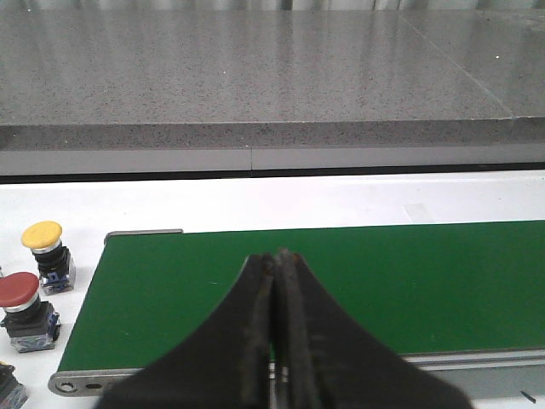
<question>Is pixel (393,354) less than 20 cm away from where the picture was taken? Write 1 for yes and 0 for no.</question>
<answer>1</answer>
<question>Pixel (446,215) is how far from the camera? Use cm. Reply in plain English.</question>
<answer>Depth: 57.4 cm.</answer>
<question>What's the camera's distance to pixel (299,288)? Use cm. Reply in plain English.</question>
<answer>Close to 9.1 cm.</answer>
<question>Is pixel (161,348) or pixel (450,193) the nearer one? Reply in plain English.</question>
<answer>Pretty sure it's pixel (161,348).</answer>
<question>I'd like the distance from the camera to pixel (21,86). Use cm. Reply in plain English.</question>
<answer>It's about 66.6 cm away.</answer>
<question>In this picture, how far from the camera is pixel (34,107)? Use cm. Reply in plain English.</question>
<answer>Close to 60.4 cm.</answer>
